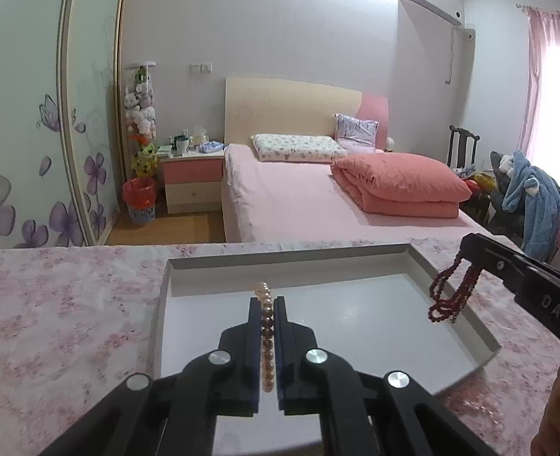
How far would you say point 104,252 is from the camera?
1.050ft

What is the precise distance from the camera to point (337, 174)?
1.551m

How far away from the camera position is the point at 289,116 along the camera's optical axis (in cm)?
205.1

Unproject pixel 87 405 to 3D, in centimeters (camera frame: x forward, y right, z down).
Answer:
(13.8, -15.9, 14.6)

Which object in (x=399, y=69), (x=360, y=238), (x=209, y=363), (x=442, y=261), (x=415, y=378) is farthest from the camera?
(x=399, y=69)

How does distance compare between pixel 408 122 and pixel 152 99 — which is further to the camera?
pixel 408 122

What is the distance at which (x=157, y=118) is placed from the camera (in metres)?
1.849

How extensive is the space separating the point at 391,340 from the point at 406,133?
2748mm

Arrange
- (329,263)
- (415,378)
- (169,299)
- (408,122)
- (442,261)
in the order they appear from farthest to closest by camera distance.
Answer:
(408,122) > (442,261) > (329,263) > (169,299) > (415,378)

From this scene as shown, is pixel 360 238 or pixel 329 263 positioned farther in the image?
pixel 360 238

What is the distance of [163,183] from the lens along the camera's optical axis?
1.915 metres

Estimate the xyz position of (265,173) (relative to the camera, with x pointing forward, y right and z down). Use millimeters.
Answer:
(1547, -86, -322)

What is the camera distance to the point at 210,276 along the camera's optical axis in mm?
286

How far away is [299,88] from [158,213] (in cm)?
151.7

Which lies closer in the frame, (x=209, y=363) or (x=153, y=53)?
(x=209, y=363)

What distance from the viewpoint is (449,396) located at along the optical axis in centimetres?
17.8

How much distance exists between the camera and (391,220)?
1.218 m

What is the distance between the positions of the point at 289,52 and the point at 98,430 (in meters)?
2.350

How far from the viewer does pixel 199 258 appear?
282mm

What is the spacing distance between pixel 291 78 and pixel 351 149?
0.767 metres

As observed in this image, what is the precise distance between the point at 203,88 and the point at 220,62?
0.836ft

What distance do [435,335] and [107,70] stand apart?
2.206 m

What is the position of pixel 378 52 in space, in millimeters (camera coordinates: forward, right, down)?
(1967, 936, -1653)
